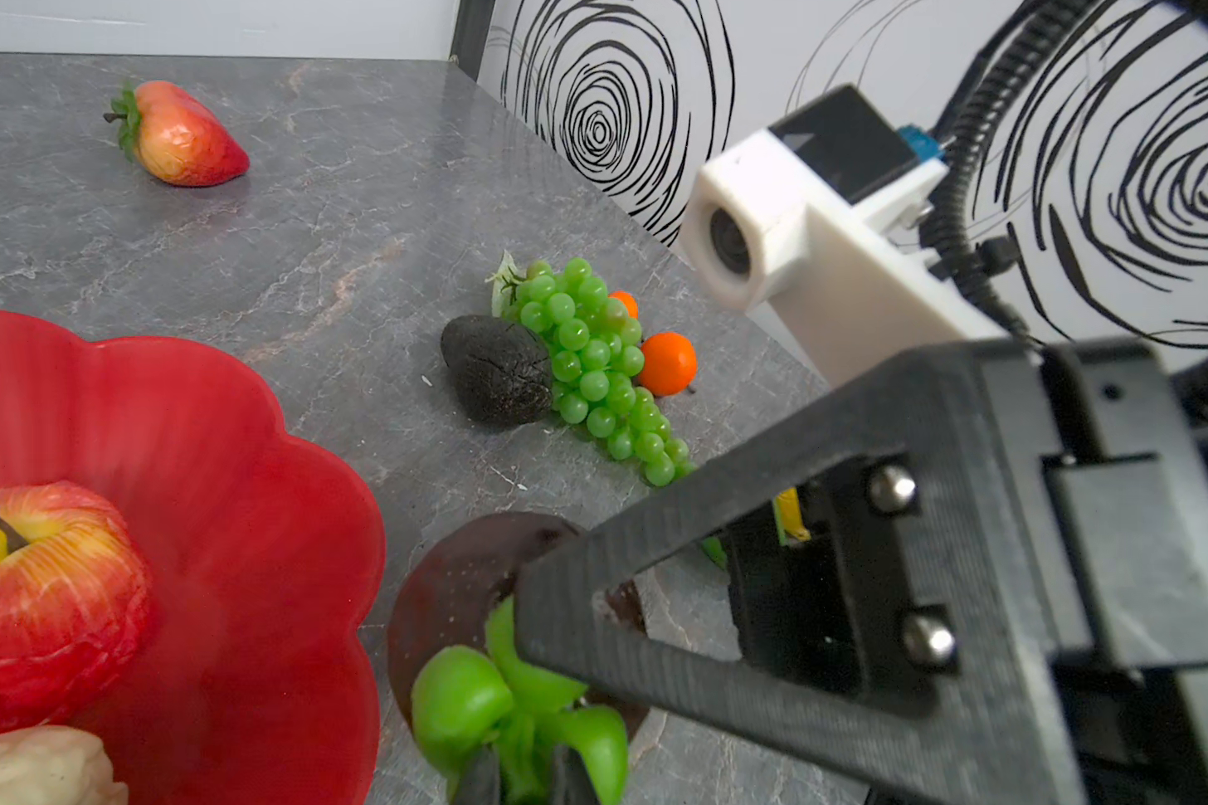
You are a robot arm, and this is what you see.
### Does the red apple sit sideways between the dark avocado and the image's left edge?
yes

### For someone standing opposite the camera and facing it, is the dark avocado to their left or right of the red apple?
left

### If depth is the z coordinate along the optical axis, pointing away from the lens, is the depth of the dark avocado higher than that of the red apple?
yes

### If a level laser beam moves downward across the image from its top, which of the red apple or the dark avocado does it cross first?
the dark avocado

